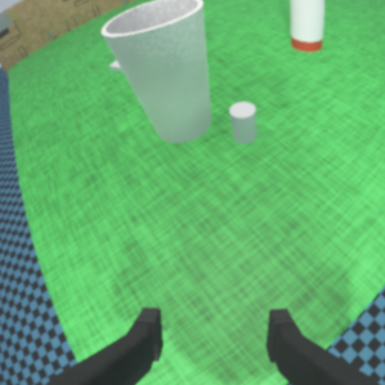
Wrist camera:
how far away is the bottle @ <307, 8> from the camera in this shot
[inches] 10 inches or so.
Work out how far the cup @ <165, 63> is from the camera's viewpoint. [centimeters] 18 centimeters or so.
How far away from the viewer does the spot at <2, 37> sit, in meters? I'd say 0.50 meters.
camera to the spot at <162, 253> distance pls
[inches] Around 7 inches.
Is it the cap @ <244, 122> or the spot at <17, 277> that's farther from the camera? The spot at <17, 277> is further away.
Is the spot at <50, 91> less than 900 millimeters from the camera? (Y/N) Y
